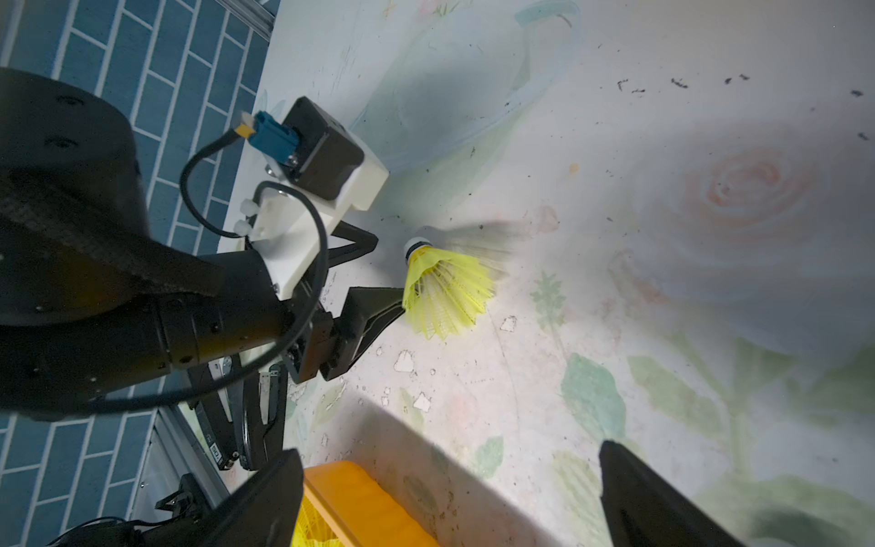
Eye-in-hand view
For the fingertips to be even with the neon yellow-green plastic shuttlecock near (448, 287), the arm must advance 15 cm.
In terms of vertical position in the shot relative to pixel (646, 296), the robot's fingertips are further down.
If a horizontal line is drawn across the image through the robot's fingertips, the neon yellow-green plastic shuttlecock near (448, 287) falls above it.
